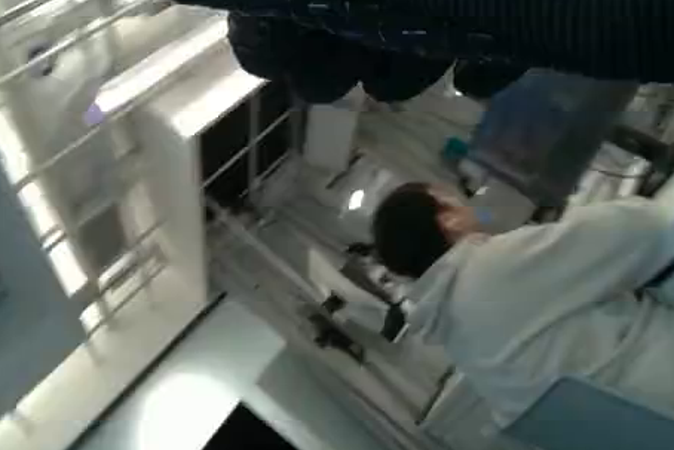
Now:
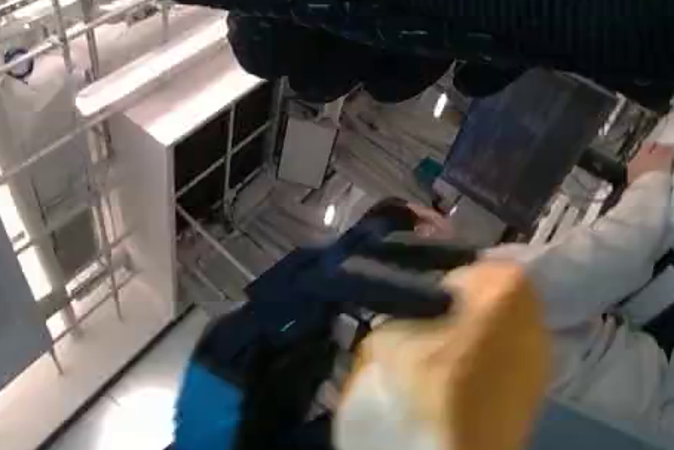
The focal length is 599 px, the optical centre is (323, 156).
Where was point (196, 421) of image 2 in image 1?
moved
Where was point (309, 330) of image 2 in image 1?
moved
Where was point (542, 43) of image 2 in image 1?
on the gripper
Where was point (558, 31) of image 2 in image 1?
on the gripper
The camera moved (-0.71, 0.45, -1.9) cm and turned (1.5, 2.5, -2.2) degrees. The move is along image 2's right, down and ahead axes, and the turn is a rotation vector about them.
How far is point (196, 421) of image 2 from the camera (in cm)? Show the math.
In image 1: it moved, so can't triangulate
Estimated depth ≈ 22.9 cm
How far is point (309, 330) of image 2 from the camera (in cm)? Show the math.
In image 1: it moved, so can't triangulate
Estimated depth ≈ 23.8 cm
